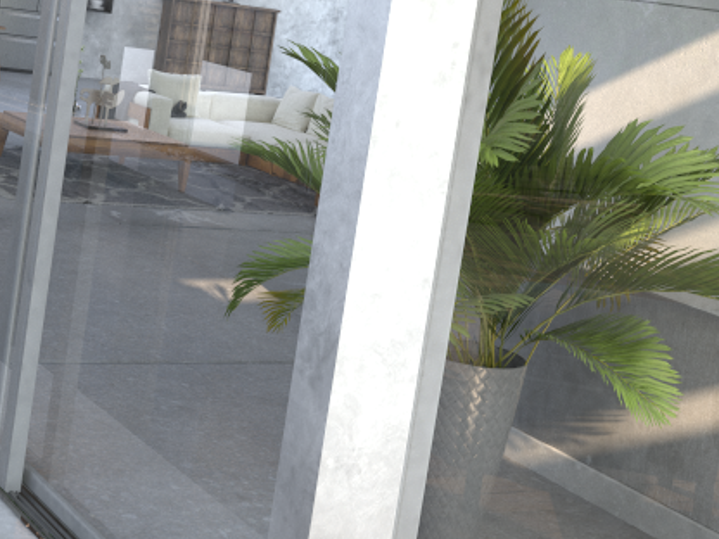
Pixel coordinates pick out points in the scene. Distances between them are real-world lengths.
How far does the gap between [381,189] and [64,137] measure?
1.60 metres

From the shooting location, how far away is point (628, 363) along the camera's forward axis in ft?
11.8

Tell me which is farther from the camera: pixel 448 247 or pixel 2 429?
pixel 2 429

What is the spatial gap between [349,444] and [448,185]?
56 centimetres

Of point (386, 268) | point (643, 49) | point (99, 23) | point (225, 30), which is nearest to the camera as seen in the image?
point (386, 268)

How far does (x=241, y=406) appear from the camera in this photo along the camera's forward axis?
11.7 feet

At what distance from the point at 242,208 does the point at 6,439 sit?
4.50 feet

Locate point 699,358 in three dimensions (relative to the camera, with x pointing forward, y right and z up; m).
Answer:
(3.72, 0.80, -0.21)

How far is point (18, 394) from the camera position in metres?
4.47

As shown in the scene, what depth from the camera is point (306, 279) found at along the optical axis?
3.35 meters

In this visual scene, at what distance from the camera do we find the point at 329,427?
3.11 m

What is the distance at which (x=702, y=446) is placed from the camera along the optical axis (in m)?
3.80

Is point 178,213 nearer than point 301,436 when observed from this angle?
No

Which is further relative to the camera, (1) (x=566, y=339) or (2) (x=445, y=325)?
(1) (x=566, y=339)

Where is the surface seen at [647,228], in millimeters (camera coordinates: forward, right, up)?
(3535, 653, 95)

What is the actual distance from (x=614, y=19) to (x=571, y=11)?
12 cm

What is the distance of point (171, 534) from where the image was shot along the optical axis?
3.84 meters

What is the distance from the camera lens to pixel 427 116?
3060mm

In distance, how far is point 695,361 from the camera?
12.2ft

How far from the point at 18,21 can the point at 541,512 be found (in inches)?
87.7

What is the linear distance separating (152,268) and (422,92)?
1203mm

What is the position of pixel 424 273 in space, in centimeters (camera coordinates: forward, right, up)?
(315, 13, -1)

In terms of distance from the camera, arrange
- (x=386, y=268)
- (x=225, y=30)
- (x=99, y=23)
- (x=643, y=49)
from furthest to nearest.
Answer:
(x=99, y=23) → (x=225, y=30) → (x=643, y=49) → (x=386, y=268)
